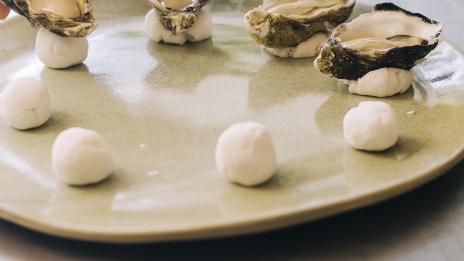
How wide is the ball of rock salt at [246, 154] from the gripper's point of view in millimetres?
29 millimetres.

What is the longest measurement of the oyster at [377, 43] in millimetres?
73 millimetres.

How far is the ball of rock salt at [246, 154] located from the white salt ball at [381, 83] in millimetres?
114 millimetres.

What's the distance to the white salt ball at [381, 83] from the camera position in millimetres?
478 millimetres.

